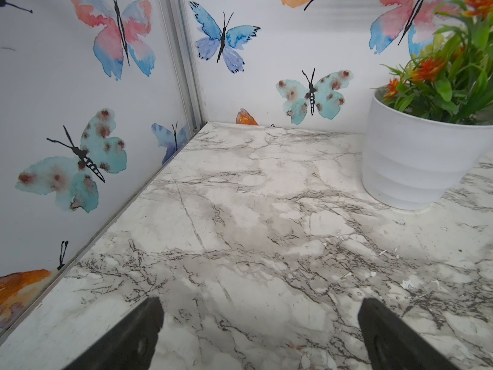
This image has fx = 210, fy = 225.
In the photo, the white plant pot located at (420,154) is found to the right of the gripper.
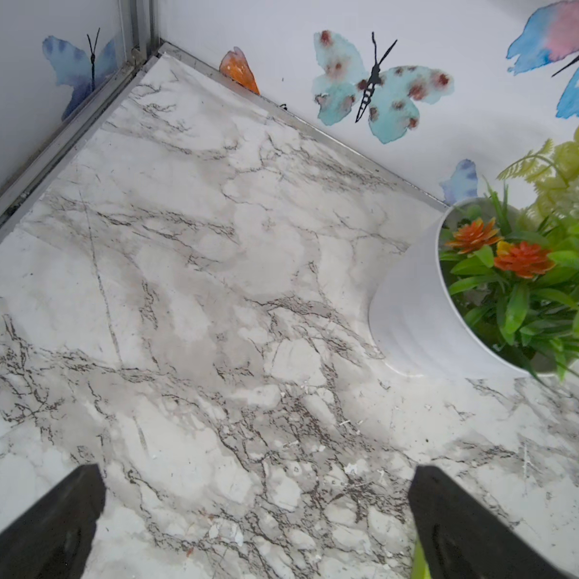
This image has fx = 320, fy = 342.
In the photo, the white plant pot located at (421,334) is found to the right of the gripper.
